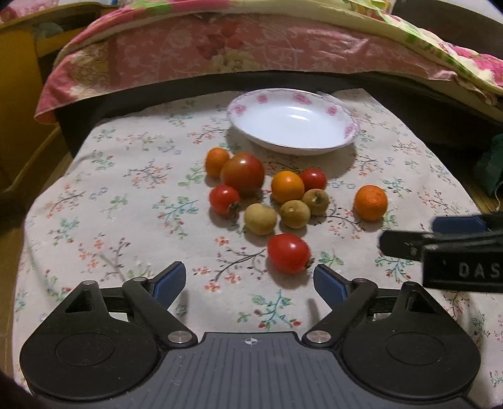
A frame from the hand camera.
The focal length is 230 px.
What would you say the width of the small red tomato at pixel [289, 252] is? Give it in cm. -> 3.2 cm
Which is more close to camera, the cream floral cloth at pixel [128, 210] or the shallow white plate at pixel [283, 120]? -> the cream floral cloth
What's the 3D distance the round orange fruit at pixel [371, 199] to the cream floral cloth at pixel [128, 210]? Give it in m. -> 0.243 m
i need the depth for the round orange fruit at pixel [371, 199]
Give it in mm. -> 205 mm
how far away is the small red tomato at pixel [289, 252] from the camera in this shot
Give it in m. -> 0.171 m
